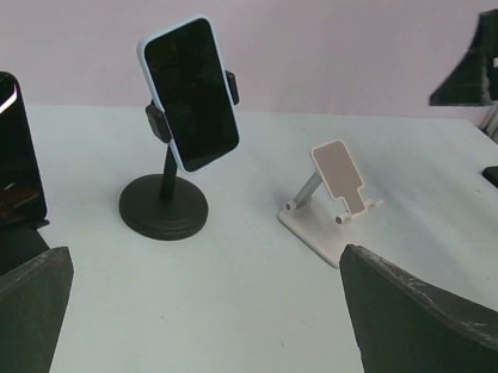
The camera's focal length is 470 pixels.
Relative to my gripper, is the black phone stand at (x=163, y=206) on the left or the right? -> Left.
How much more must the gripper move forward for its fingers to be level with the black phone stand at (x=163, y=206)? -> Approx. 10.8 in.
